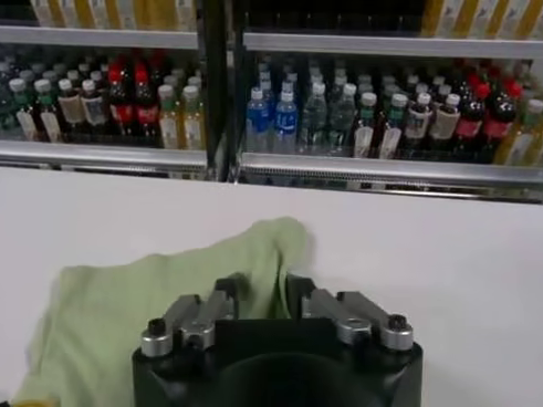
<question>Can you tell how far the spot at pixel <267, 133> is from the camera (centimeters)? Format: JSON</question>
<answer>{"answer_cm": 104.6}</answer>
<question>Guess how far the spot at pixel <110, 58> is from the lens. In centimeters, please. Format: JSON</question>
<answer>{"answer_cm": 115.3}</answer>
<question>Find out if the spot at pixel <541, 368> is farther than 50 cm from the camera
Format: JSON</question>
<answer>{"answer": false}</answer>
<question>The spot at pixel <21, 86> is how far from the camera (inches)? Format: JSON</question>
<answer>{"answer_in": 39.8}</answer>
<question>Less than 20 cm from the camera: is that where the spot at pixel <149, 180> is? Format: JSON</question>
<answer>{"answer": false}</answer>
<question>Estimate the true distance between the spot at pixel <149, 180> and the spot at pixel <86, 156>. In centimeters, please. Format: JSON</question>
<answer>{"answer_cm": 81.8}</answer>
